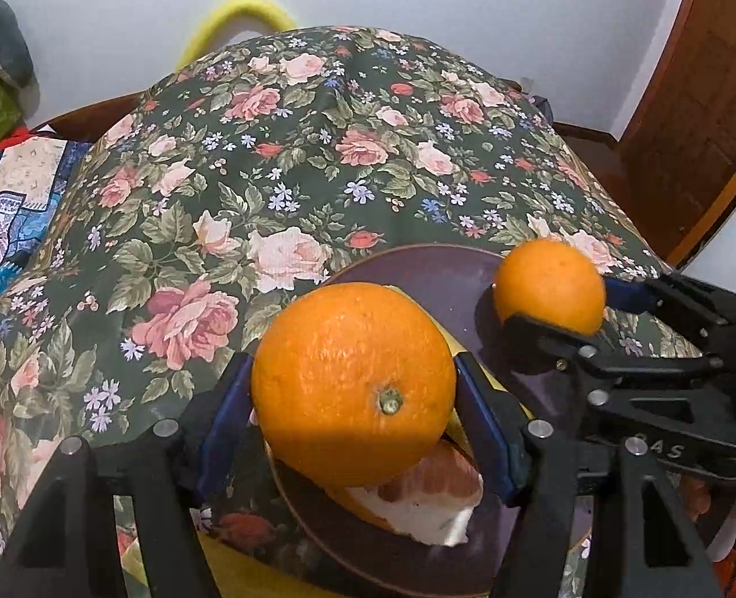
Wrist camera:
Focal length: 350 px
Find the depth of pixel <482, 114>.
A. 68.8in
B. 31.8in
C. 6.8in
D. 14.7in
D.

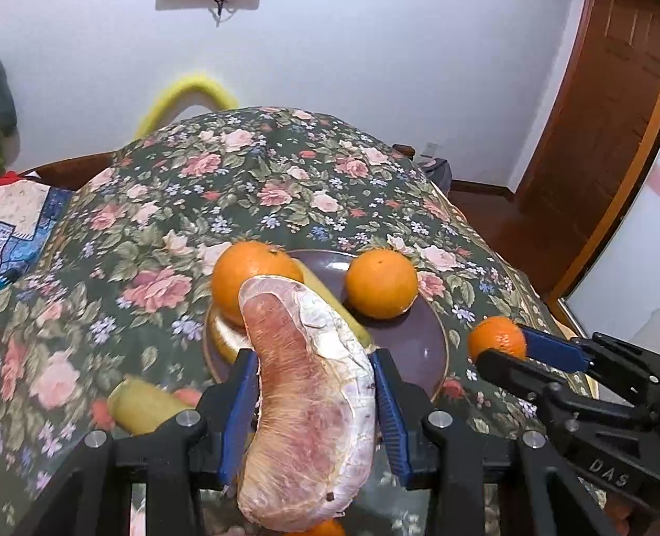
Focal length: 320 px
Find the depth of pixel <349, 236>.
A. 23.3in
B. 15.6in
B.

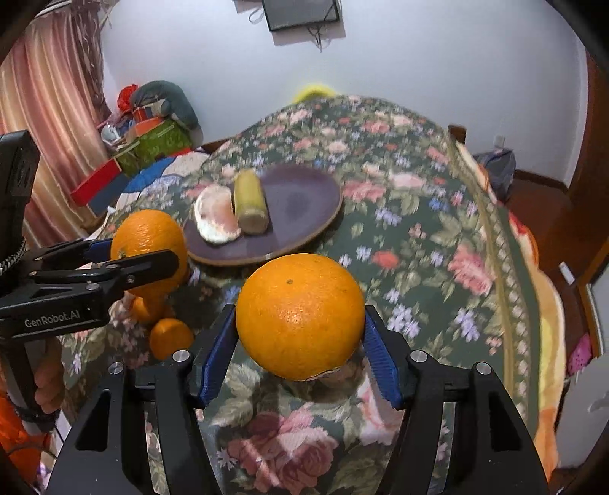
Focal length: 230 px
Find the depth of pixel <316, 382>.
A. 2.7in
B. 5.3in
B.

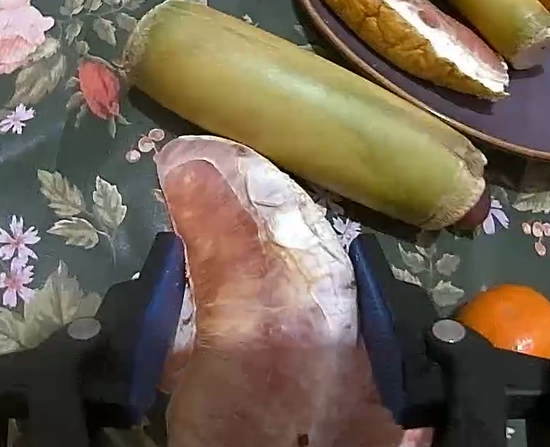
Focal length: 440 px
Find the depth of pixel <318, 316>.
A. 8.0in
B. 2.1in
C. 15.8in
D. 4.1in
D.

